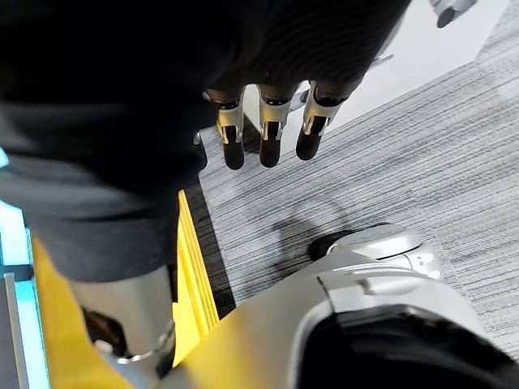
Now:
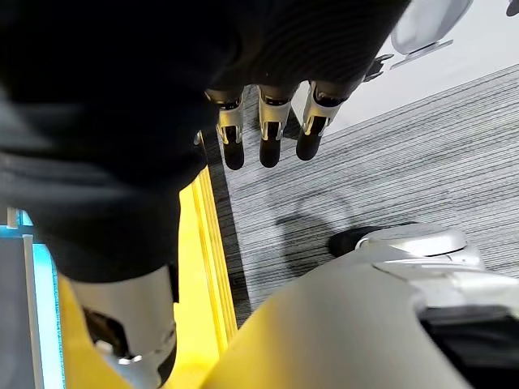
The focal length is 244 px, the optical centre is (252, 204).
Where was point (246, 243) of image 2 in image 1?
[230, 259]
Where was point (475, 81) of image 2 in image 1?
[423, 86]
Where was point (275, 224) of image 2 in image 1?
[256, 237]
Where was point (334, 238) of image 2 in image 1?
[312, 245]
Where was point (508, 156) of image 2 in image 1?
[462, 152]
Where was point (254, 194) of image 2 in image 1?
[234, 209]
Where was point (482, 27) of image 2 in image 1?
[419, 39]
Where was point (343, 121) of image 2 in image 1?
hidden
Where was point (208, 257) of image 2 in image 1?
[191, 278]
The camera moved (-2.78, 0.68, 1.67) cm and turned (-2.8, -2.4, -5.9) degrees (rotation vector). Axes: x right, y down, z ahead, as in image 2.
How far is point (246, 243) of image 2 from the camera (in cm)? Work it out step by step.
Match in image 1: (230, 259)
Lens distortion: small
Corrected for the turn = (230, 259) rotated by (2.8, 2.4, 5.9) degrees = (236, 244)
Disparity in x = 236 - 246 = -10 px
Pixels from centre = 236 - 252 = -16 px
Depth = (focal length * move right - pixels from centre * move ahead) / disparity = (244 * (-2.78) - (-16) * 1.67) / (-10) = (-678.32 - (-26.72)) / (-10) = -651.6 / (-10) = 65.2 cm
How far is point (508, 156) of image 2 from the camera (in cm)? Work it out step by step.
Match in image 1: (462, 152)
Lens distortion: too large to triangulate
Estimated depth ~ 43.4 cm
